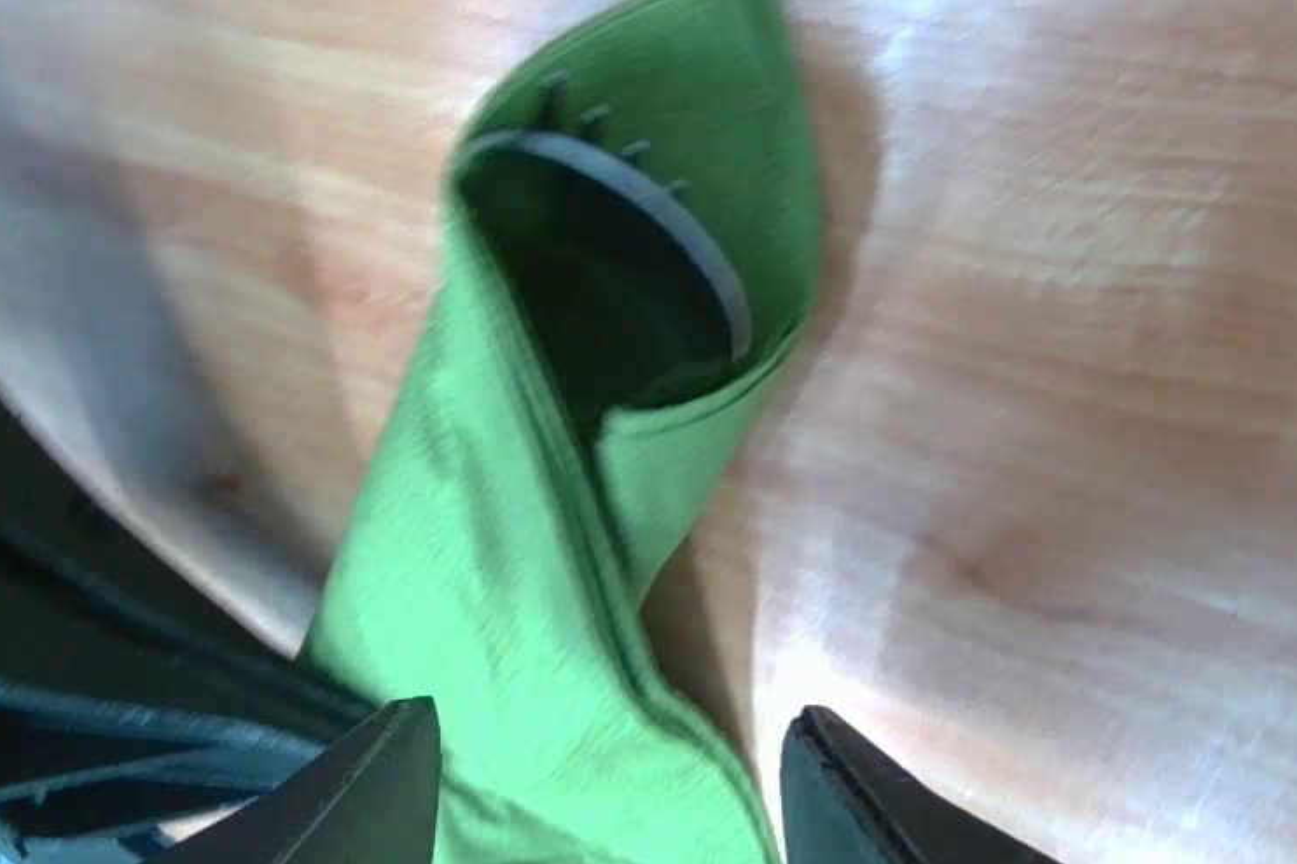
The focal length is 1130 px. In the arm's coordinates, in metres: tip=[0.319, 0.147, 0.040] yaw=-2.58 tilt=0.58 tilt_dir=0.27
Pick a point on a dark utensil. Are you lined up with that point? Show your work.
Dark utensil: pixel (623, 222)
Going straight down, the gripper lands at: (709, 600)
Error right in the picture ≈ -0.010 m
Error up in the picture ≈ 0.059 m
Picture right, in the arm's axes = (cos(yaw), sin(yaw)) = (cos(-2.58), sin(-2.58)) = (-0.846, -0.533)
Picture up, in the arm's axes = (-sin(yaw), cos(yaw)) = (0.533, -0.846)
Move = error right × picture right + error up × picture up = -0.010 × (-0.846, -0.533) + 0.059 × (0.533, -0.846) = (0.040, -0.045) m
New position = tip + move = (0.319, 0.147) + (0.040, -0.045) = (0.359, 0.102) m
Length of the move = √(0.040² + (-0.045)²) = 0.060 m
Lined up (within 0.02 m)? 0.060 ≥ 0.02, so no
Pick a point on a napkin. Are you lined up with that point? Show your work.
Napkin: pixel (554, 602)
Going straight down, the gripper lands at: (709, 600)
Error right in the picture ≈ -0.019 m
Error up in the picture ≈ 0.002 m
Picture right, in the arm's axes = (cos(yaw), sin(yaw)) = (cos(-2.58), sin(-2.58)) = (-0.846, -0.533)
Picture up, in the arm's axes = (-sin(yaw), cos(yaw)) = (0.533, -0.846)
Move = error right × picture right + error up × picture up = -0.019 × (-0.846, -0.533) + 0.002 × (0.533, -0.846) = (0.017, 0.008) m
New position = tip + move = (0.319, 0.147) + (0.017, 0.008) = (0.336, 0.155) m
Length of the move = √(0.017² + 0.008²) = 0.019 m
Lined up (within 0.02 m)? 0.019 < 0.02, so yes
